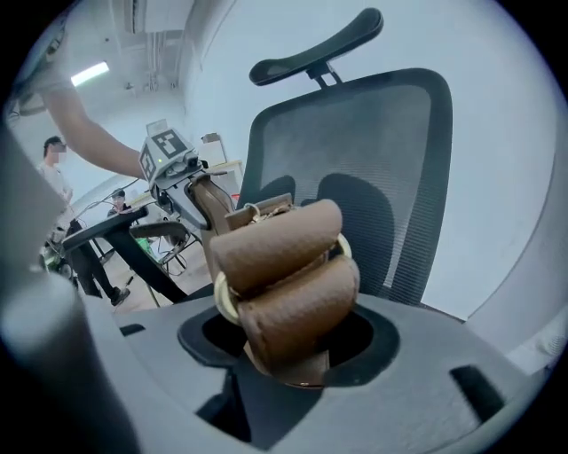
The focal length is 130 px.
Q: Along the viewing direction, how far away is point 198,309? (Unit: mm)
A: around 64mm
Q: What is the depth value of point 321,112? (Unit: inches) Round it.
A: around 10in
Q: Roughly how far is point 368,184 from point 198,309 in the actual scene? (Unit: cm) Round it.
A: around 24cm
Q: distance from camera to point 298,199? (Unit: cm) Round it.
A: around 26cm
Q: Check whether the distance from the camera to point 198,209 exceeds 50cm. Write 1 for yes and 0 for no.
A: 0
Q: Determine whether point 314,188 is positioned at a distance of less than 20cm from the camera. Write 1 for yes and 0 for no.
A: 0
